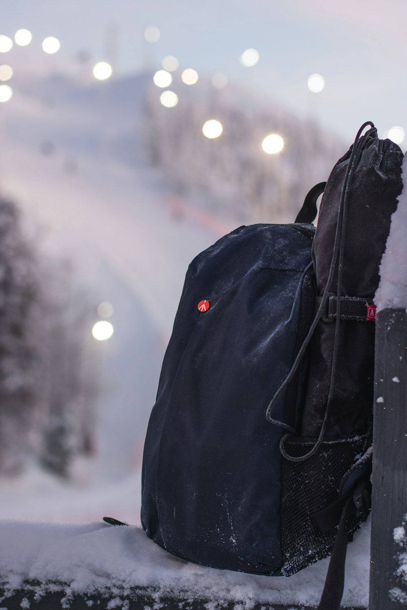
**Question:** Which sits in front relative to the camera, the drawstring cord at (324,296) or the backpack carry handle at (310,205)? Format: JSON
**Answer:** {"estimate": "drawstring cord"}

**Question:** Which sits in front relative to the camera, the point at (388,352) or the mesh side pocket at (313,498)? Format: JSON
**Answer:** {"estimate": "point at (388,352)"}

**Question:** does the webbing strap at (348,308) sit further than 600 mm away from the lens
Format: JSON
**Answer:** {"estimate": true}

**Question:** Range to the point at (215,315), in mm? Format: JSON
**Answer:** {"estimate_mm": 987}

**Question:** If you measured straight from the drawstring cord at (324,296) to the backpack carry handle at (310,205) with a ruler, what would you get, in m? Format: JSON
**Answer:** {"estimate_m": 0.28}

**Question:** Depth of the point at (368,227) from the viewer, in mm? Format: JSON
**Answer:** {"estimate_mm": 854}

